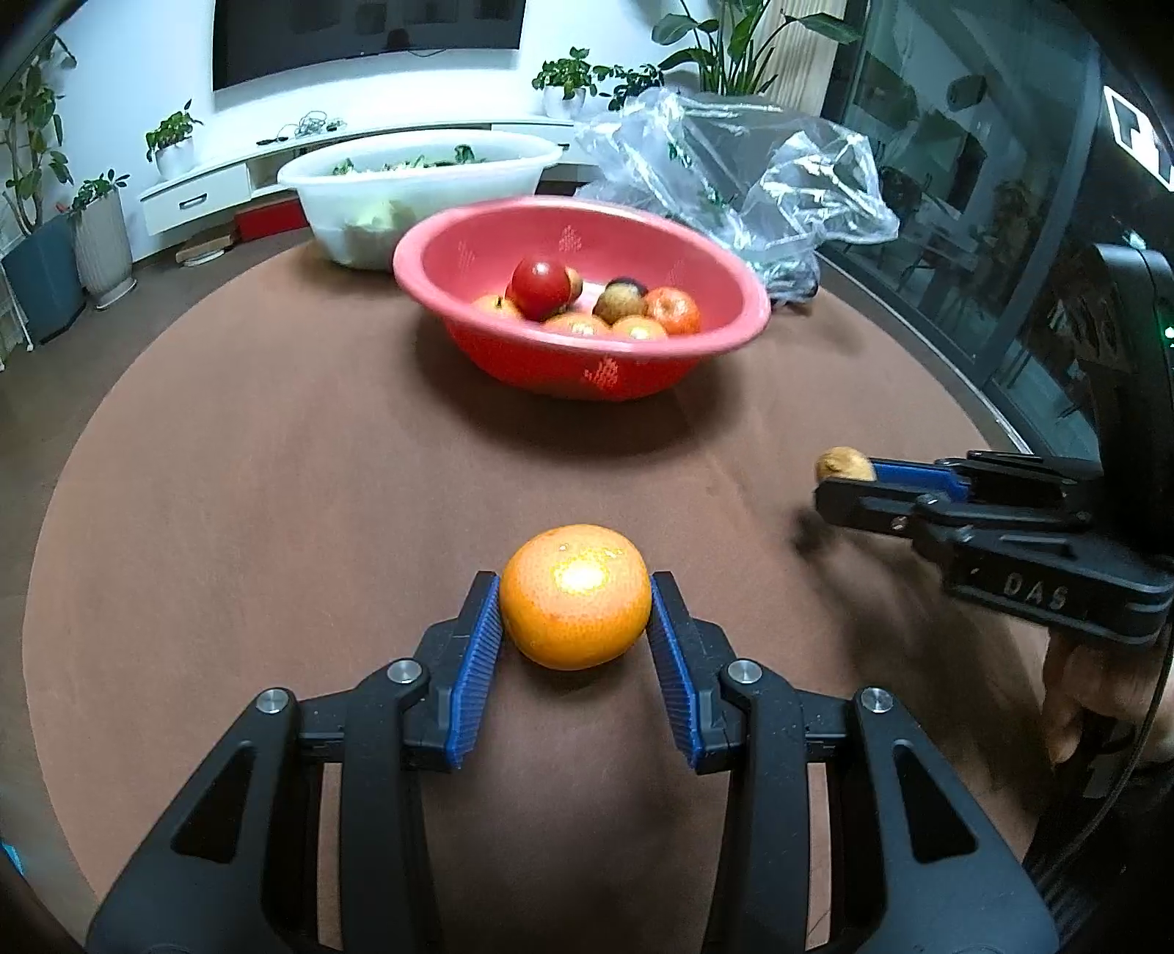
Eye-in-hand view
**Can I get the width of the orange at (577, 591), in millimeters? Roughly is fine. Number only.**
36

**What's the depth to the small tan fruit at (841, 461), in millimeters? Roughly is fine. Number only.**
156

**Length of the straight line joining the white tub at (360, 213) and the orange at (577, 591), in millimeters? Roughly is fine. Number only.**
278

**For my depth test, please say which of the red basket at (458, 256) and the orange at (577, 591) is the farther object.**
red basket

